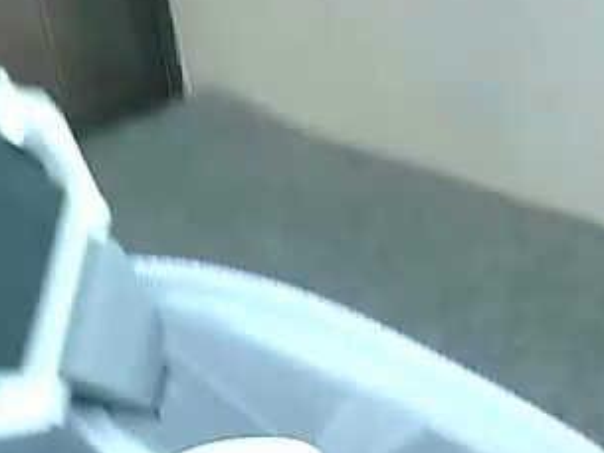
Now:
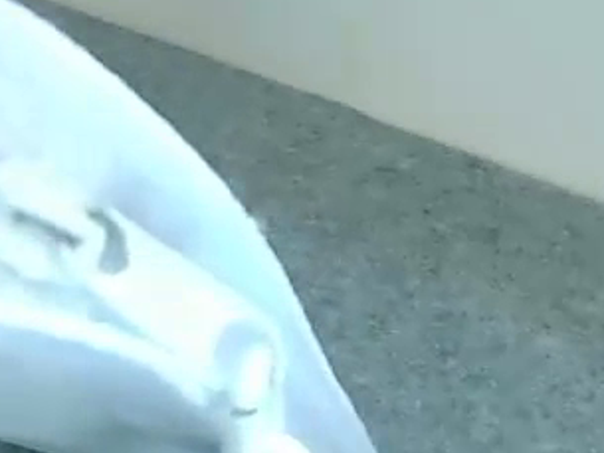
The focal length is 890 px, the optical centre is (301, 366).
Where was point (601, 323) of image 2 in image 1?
out of view
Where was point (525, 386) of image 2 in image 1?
out of view
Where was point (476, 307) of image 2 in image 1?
out of view
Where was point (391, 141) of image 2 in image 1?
out of view
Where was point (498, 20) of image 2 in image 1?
out of view
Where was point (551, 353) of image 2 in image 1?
out of view
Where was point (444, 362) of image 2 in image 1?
out of view
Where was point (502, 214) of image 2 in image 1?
out of view
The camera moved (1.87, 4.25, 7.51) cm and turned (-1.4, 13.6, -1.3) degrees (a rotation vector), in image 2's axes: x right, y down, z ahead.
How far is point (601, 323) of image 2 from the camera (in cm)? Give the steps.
In image 1: out of view, so can't triangulate
Estimated depth ≈ 35.4 cm
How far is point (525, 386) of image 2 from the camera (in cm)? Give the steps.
In image 1: out of view, so can't triangulate
Estimated depth ≈ 32.2 cm
